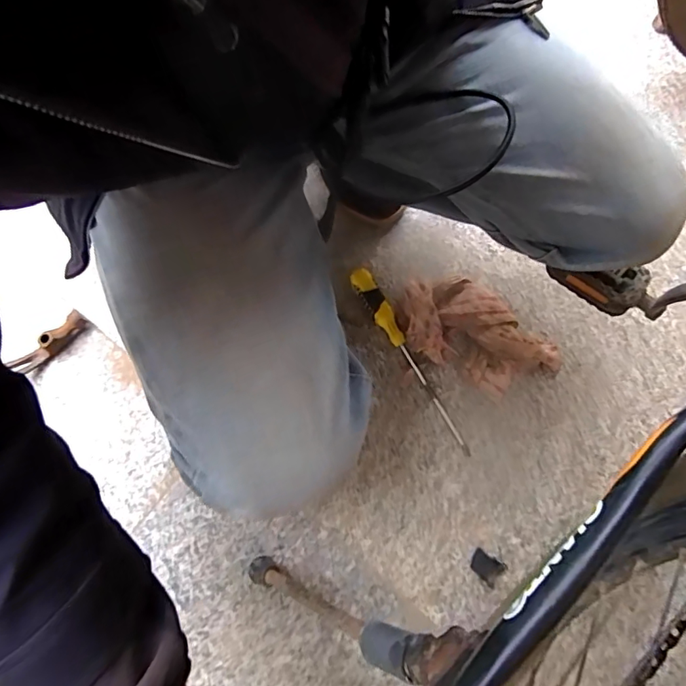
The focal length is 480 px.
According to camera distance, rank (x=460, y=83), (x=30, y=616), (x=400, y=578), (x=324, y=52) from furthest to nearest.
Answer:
1. (x=400, y=578)
2. (x=460, y=83)
3. (x=30, y=616)
4. (x=324, y=52)

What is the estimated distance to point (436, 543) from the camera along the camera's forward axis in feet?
1.807

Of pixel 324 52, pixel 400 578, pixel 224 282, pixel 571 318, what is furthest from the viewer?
pixel 571 318

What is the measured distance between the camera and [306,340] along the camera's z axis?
36.6cm

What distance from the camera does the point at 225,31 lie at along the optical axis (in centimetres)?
15.6

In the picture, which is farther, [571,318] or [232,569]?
[571,318]

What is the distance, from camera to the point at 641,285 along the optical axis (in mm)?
500

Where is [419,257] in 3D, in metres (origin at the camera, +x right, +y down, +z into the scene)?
(0.103, -0.120, 0.646)

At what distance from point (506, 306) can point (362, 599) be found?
0.366 meters

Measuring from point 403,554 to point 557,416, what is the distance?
0.777 feet

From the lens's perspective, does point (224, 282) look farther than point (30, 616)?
Yes

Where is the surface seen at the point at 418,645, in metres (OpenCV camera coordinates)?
(0.047, 0.187, 0.337)

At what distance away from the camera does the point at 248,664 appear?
0.523 metres

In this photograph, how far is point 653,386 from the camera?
23.69 inches

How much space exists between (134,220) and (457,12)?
0.298m

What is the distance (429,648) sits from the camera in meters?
0.331

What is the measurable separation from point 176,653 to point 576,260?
1.353 feet

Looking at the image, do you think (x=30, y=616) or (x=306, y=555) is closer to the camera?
(x=30, y=616)

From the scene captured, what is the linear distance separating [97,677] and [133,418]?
1.100 ft

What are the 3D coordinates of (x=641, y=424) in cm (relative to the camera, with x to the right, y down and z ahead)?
(34.8, 9.0, 58.9)

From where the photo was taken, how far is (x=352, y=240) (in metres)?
0.644

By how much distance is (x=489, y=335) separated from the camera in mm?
590

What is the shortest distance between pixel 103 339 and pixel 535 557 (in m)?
0.558
